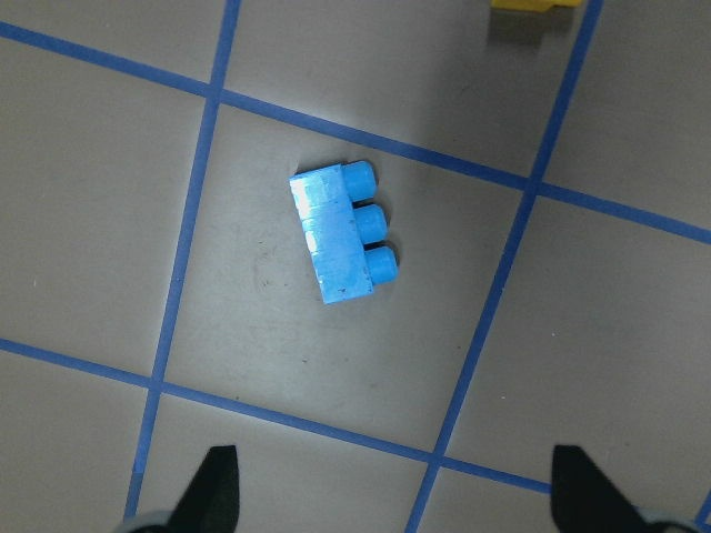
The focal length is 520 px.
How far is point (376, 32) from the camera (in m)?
0.353
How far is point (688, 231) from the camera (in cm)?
39.2
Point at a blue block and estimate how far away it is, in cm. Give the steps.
Position in the image: (337, 228)
Opposite edges: (328, 166), (361, 295)
Size in the image = sqrt((361 - 328)^2 + (295 - 166)^2) = 133 px
Actual size: about 9.1 cm
Distance = focal length * actual size / size in the image = 520 * 9.1 / 133 = 35.6 cm
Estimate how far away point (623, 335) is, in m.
0.416
